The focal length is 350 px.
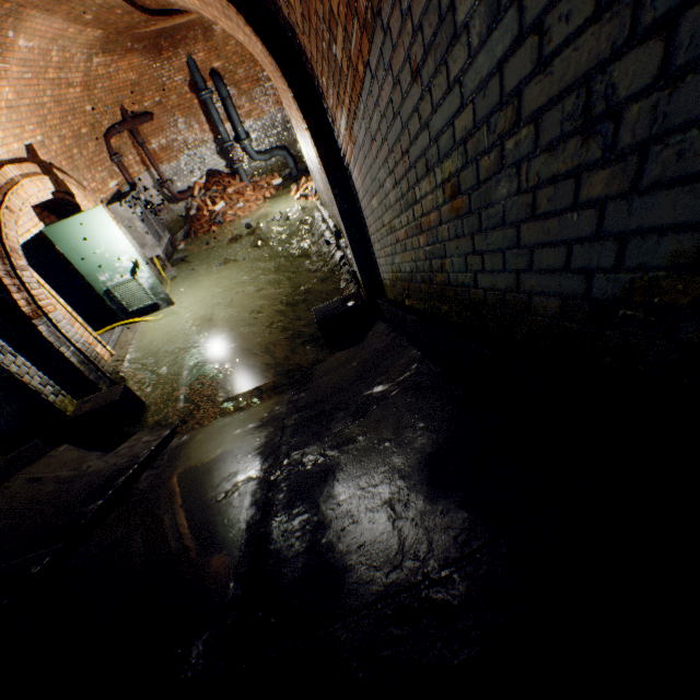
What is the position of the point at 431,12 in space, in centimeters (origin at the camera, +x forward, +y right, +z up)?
(113, 26, 109)

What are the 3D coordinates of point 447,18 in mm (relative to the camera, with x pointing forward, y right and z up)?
(1060, 296, 1005)

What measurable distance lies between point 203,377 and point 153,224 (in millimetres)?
5108

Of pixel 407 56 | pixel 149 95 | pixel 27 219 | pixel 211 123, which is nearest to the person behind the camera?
pixel 407 56

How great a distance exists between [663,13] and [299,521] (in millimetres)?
1985

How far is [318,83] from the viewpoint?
2.95 m

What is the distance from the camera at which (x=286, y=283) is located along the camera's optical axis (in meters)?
7.28

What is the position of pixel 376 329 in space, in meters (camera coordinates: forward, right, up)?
(4.08, 0.31, 0.24)

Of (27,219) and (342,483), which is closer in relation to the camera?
(342,483)

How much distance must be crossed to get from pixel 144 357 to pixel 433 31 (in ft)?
21.7

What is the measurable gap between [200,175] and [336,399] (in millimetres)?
11010

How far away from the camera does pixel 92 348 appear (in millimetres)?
5219

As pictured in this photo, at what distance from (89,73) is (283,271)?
18.4ft

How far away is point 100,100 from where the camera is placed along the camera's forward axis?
793 centimetres

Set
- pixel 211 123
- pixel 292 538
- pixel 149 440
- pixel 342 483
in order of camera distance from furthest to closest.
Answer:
pixel 211 123
pixel 149 440
pixel 342 483
pixel 292 538

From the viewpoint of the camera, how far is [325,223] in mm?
8109

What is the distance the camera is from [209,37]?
9.20 m

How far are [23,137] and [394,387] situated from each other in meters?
7.28

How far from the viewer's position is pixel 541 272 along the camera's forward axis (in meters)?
1.12

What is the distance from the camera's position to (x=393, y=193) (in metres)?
2.34

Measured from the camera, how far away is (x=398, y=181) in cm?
213

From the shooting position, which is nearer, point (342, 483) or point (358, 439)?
point (342, 483)

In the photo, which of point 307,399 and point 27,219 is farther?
point 27,219
